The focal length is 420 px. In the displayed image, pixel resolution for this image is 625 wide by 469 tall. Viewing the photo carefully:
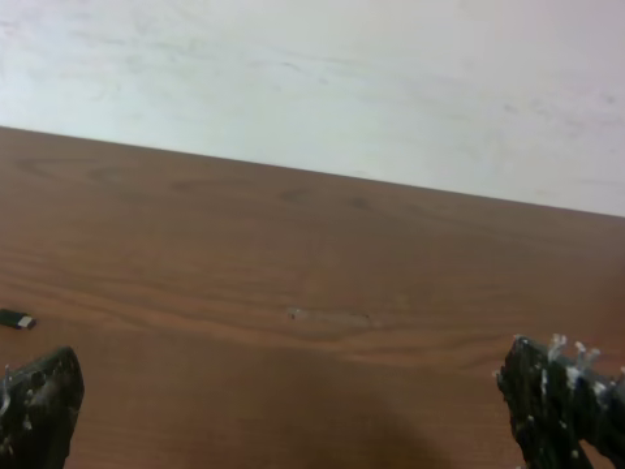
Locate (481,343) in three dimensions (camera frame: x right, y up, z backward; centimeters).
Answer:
(14.1, -9.2, -36.7)

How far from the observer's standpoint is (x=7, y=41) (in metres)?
0.51

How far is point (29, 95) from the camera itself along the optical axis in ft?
1.78

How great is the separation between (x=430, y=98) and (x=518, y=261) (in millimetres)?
232

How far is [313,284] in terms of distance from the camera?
1.289ft

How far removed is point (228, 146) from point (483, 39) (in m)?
0.35

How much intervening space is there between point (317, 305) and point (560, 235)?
15.04 inches

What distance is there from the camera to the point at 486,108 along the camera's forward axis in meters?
0.57

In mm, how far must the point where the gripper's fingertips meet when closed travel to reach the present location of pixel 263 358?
224

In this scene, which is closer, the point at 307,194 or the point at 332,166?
the point at 307,194

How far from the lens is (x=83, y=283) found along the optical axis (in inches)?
13.33

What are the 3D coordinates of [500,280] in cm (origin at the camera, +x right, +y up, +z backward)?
(19.5, -4.8, -45.5)

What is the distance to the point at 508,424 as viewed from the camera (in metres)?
0.30

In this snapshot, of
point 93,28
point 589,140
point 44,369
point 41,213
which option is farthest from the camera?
point 589,140

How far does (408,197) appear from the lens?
1.946ft

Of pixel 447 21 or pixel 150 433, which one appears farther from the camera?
pixel 447 21

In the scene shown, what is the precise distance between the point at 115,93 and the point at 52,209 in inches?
7.94

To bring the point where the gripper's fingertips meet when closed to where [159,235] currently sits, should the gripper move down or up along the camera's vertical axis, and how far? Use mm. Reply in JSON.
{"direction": "up", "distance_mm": 34}

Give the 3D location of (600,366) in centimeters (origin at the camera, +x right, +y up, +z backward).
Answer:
(24.0, -11.0, -36.8)

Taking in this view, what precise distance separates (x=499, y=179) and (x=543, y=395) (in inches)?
23.32

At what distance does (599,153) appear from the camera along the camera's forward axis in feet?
1.98

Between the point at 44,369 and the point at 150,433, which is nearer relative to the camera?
the point at 44,369

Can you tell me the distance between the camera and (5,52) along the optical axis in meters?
0.51

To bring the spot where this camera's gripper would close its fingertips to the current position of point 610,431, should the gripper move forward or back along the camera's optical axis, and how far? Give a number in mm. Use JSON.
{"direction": "back", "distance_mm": 25}

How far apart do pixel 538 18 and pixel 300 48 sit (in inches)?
11.27

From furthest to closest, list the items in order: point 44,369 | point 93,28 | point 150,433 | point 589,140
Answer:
point 589,140 > point 93,28 > point 150,433 > point 44,369

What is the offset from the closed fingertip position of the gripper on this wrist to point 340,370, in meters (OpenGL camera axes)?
(0.027, -0.066, -0.219)
